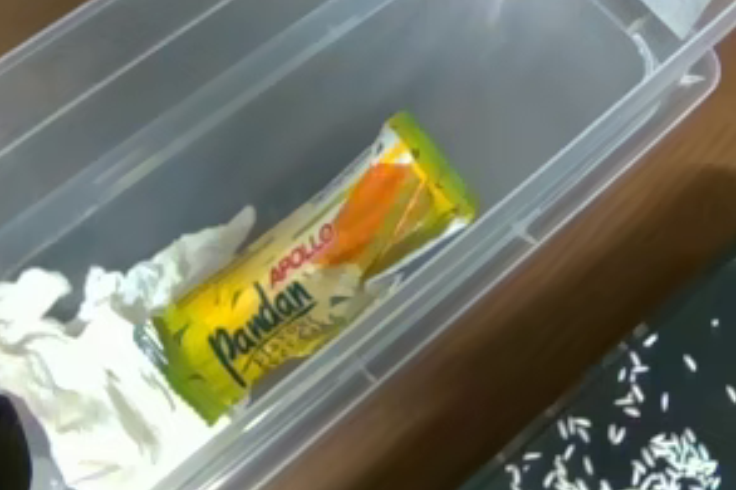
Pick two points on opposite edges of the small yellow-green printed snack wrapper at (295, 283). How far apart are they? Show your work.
Real size ≈ 13.2 cm
Opposite edges: (174, 386), (443, 159)
Size in pixels = √((443 − 174)² + (386 − 159)²) = 352 px
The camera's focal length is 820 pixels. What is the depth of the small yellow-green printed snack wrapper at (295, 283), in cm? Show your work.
Distance from the camera = focal length × real size / size in pixels = 820 × 13.2 / 352 = 30.8 cm
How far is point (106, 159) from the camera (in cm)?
32.3
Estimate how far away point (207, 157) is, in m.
0.342
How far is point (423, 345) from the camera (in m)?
0.317
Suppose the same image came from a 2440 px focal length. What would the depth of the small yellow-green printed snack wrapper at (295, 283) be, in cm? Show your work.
Distance from the camera = focal length × real size / size in pixels = 2440 × 13.2 / 352 = 91.5 cm
